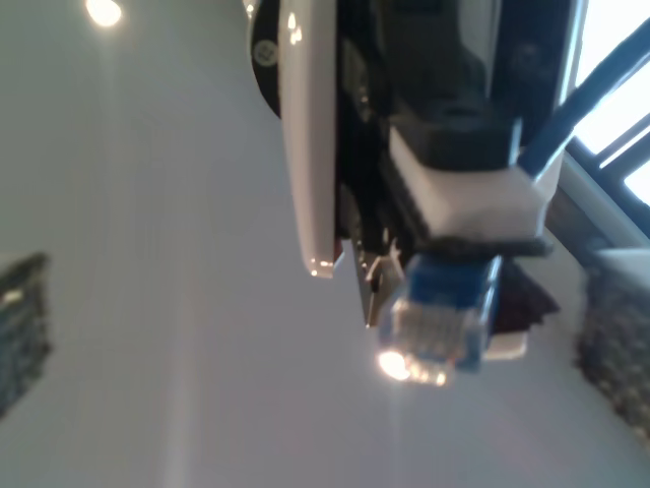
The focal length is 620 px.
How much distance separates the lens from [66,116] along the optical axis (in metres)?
0.784

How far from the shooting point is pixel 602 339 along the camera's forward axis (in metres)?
0.098

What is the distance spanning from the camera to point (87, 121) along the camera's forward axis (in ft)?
2.563

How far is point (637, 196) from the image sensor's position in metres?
2.483

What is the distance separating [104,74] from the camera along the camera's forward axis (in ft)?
2.609

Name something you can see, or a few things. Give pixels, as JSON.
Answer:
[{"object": "blue cable", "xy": [569, 118]}]

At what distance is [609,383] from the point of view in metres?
0.091

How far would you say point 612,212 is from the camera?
8.188 ft
